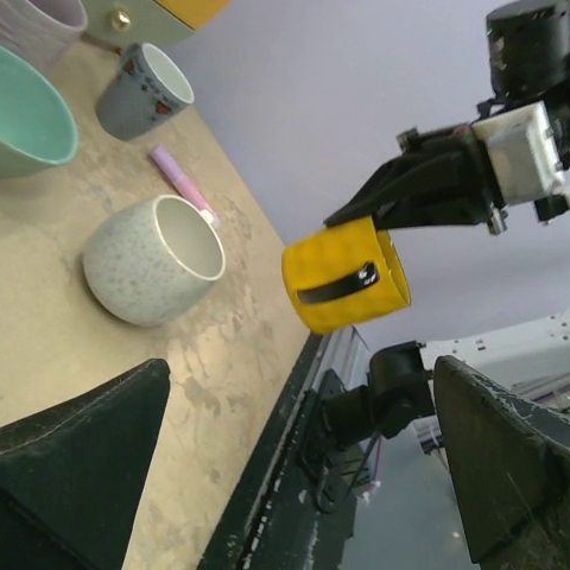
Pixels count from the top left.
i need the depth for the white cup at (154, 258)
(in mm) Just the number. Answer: 330
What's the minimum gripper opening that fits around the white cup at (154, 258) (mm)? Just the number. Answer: 108
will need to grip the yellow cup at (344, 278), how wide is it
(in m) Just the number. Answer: 0.098
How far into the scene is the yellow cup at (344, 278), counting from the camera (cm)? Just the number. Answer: 34.1
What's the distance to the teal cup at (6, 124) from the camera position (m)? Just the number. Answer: 0.343
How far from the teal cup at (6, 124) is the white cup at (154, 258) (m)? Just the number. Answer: 0.157
